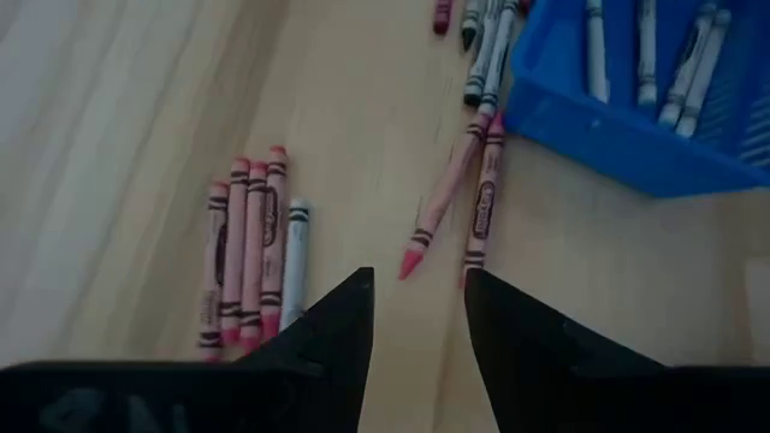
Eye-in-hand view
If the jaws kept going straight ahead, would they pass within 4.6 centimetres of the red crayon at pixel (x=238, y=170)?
No

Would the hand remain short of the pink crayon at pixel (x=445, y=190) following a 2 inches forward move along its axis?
Yes

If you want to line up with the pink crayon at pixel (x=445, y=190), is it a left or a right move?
Right

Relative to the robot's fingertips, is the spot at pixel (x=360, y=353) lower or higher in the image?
Lower

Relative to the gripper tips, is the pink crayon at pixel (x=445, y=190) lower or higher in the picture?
Higher

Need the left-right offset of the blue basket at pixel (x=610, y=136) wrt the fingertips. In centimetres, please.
Right by 8.0 centimetres

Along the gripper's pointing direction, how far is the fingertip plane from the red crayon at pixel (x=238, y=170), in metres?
~0.085 metres

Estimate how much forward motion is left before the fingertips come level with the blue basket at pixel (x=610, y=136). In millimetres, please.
~63 millimetres

